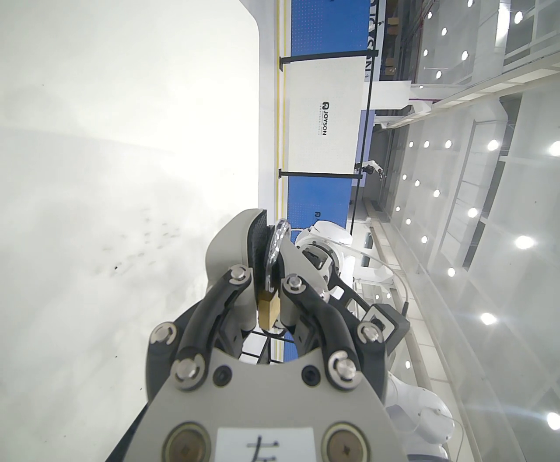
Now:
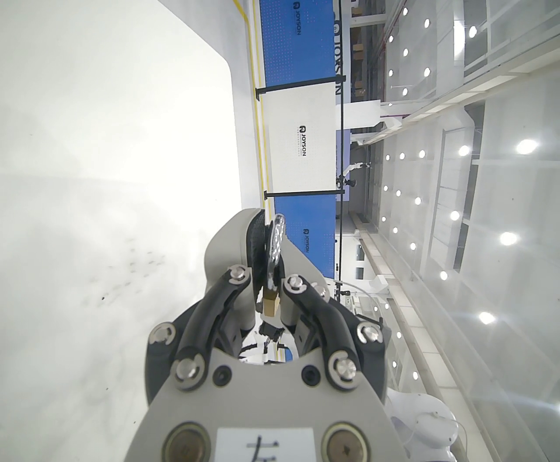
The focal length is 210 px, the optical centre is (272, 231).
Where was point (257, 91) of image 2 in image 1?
[281, 60]
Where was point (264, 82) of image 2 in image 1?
[289, 51]
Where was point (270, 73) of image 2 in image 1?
[297, 41]
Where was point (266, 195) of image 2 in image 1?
[280, 173]
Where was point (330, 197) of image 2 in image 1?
[346, 181]
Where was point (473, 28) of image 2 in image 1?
[519, 13]
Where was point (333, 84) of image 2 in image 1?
[363, 58]
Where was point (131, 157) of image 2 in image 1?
[150, 119]
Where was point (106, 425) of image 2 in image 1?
[114, 391]
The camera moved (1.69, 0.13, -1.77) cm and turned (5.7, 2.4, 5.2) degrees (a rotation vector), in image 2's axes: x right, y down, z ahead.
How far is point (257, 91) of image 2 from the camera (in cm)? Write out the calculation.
Same point in image 1: (281, 60)
Lens distortion: too large to triangulate
Depth ≈ 268.1 cm
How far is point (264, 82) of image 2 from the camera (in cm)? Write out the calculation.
Same point in image 1: (289, 51)
Lens distortion: too large to triangulate
Depth ≈ 261.4 cm
